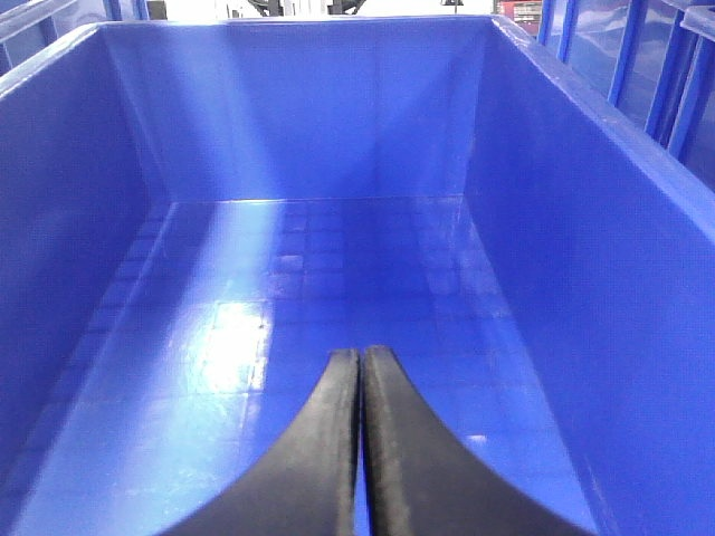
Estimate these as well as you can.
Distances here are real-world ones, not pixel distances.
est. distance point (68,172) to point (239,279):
14.6 centimeters
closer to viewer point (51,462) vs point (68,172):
point (51,462)
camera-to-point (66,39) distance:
42.2 centimeters
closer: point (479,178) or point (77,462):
point (77,462)
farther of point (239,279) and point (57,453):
point (239,279)
